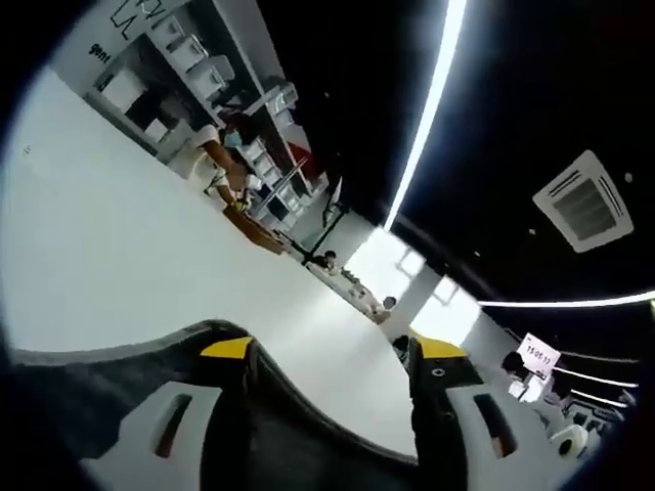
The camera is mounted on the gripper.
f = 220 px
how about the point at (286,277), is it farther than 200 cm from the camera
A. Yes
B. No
B
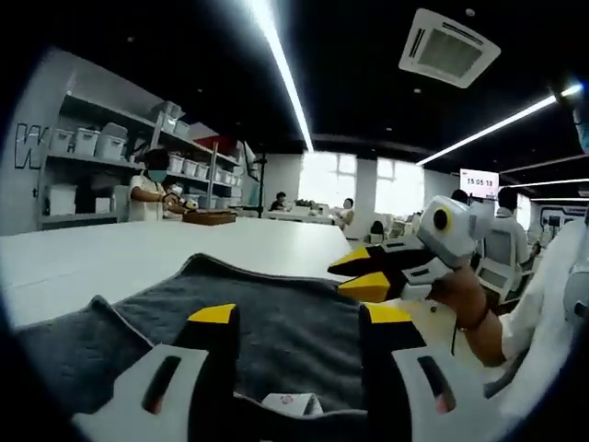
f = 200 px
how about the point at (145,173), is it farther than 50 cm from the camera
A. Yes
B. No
A
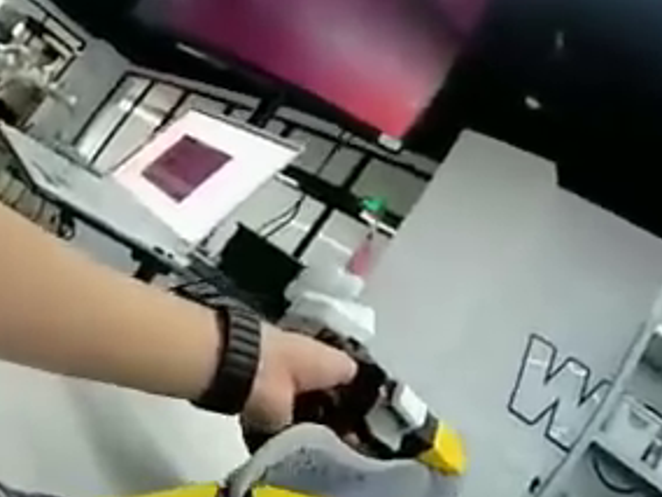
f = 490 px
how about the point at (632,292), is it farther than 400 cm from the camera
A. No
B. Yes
A
